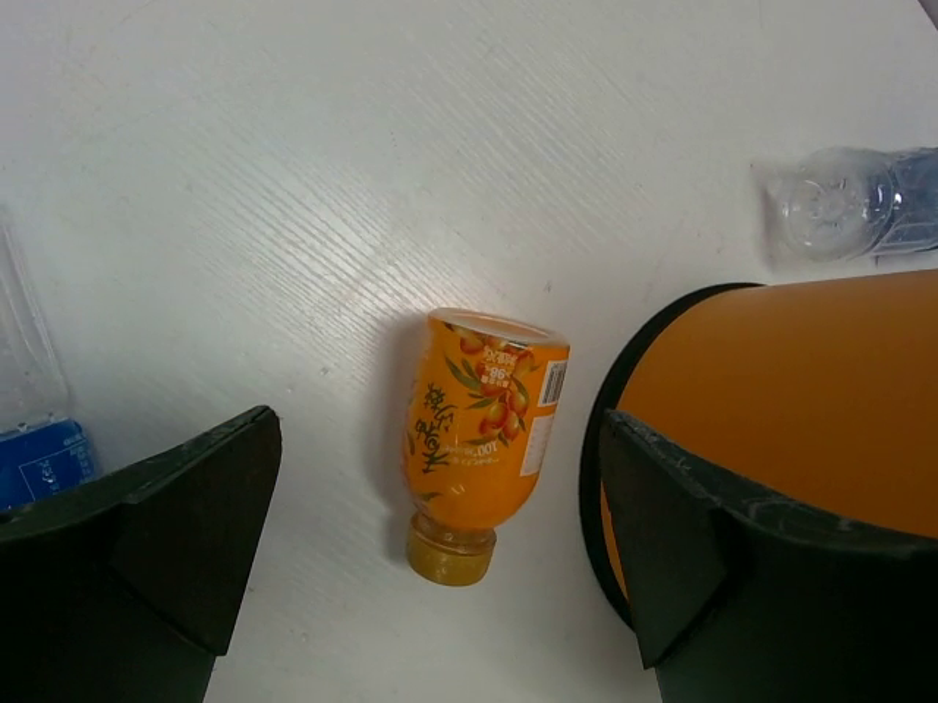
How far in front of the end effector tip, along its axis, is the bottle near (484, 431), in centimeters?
About 3.8 centimeters.
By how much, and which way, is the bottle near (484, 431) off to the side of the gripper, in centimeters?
Just about 1.5 centimeters to the right.
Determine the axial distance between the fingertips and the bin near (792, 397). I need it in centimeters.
It's 4.5 centimeters.
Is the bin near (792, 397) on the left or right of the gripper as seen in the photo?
For the bin near (792, 397), it's right.
